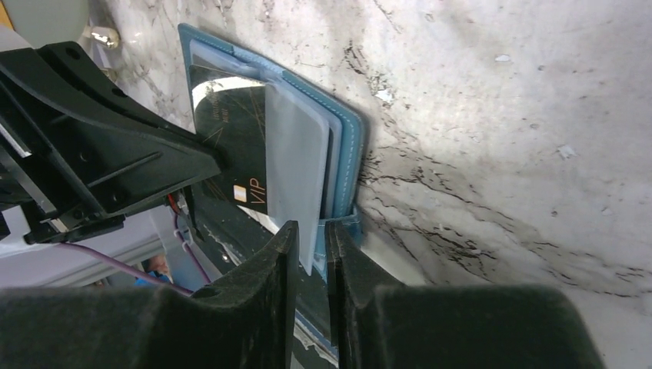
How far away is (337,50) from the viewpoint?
13.0 centimetres

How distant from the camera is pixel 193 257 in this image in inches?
19.54

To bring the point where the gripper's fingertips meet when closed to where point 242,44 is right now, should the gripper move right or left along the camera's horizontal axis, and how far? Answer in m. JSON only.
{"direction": "left", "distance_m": 0.041}

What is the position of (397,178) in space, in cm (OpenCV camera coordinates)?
(2.7, -0.3, 12.9)

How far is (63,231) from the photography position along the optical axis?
19.6 cm

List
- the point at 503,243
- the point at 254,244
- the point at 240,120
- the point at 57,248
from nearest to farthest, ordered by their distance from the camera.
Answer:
the point at 503,243
the point at 240,120
the point at 254,244
the point at 57,248

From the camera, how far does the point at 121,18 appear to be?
0.370 meters

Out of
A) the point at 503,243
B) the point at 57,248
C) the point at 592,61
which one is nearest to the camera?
the point at 592,61

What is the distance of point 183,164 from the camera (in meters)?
0.197

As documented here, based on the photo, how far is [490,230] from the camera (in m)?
0.105

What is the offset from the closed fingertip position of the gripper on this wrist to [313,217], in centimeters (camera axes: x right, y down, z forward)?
(0.0, -0.4, 1.1)

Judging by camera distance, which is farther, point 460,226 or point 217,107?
point 217,107

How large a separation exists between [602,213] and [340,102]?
0.093 m

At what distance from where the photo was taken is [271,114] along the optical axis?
0.545 ft

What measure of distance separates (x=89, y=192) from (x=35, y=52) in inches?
3.17

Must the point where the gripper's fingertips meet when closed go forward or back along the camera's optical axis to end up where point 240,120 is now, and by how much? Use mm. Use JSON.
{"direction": "forward", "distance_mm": 34}

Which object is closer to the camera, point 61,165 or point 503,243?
point 503,243

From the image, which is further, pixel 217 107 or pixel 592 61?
pixel 217 107

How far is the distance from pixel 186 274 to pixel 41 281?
0.890 feet

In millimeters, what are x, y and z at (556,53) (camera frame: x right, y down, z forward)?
(53, -31, 76)

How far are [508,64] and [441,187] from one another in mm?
44

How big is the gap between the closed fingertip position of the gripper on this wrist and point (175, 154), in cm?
10.2

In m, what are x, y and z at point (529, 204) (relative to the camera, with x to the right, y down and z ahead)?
(0.057, 0.005, 0.093)

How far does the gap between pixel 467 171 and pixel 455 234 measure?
0.080 ft

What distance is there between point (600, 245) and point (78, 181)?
0.242 meters

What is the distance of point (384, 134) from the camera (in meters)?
0.126

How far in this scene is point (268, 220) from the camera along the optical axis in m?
0.242
